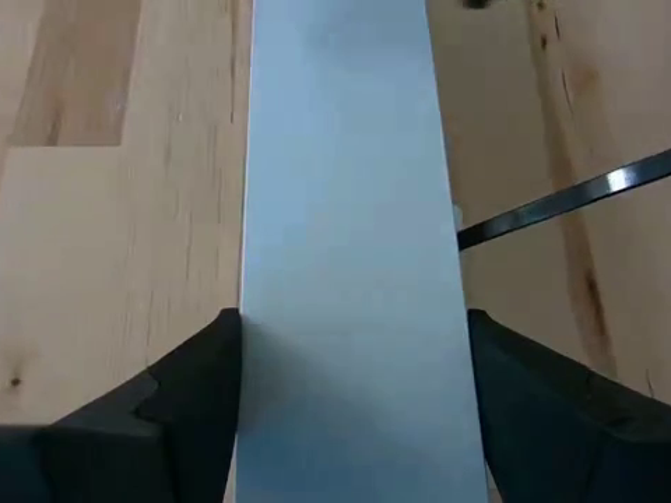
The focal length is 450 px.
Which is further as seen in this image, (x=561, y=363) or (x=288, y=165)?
(x=288, y=165)

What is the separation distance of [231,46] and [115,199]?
0.085m

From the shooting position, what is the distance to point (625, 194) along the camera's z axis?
0.603 ft

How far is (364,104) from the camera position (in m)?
0.112

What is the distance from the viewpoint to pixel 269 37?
0.119 meters

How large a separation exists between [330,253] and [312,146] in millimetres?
27

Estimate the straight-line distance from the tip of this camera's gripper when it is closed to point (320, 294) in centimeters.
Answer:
1.9

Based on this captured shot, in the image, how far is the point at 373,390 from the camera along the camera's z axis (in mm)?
90

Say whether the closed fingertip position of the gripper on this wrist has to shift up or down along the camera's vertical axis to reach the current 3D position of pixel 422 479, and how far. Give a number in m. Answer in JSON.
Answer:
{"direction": "down", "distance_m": 0.023}

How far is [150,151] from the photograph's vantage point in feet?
0.580

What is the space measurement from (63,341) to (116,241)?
1.56 inches

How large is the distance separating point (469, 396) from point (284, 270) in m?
0.045

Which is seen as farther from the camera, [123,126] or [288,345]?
[123,126]

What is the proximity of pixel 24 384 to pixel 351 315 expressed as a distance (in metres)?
0.123

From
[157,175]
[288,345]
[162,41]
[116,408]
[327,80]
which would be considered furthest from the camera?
[162,41]

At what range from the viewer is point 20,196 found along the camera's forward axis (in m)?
0.167

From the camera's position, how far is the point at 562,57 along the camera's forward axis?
0.205m

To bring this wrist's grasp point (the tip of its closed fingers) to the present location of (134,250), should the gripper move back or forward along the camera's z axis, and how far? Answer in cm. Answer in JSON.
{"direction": "forward", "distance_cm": 5.3}

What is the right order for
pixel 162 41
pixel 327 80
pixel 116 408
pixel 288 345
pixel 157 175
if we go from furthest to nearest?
1. pixel 162 41
2. pixel 157 175
3. pixel 327 80
4. pixel 288 345
5. pixel 116 408

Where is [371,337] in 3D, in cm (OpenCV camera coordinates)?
(0.7, 1.8, 9.3)

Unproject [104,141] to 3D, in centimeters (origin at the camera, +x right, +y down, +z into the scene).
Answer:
(-9.4, -4.4, 17.7)

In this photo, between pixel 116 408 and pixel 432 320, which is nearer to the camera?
pixel 116 408

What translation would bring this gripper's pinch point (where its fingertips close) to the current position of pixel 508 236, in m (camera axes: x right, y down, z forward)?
(0.061, -0.025, 0.064)

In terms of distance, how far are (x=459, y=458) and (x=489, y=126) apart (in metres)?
0.144

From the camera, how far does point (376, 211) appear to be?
0.335ft

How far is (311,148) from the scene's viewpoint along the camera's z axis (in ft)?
0.353

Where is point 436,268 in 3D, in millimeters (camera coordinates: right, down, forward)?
(21, 4, 98)
